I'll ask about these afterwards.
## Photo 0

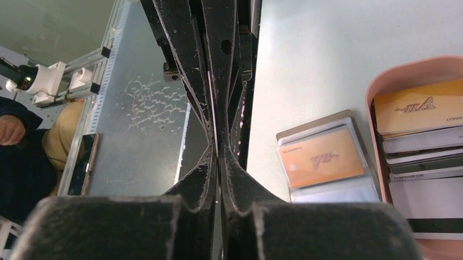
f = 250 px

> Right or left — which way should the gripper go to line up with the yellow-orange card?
right
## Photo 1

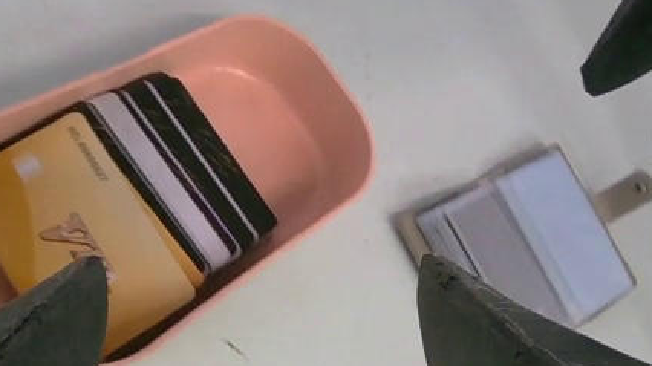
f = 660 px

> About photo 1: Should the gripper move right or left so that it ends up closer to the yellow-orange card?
left
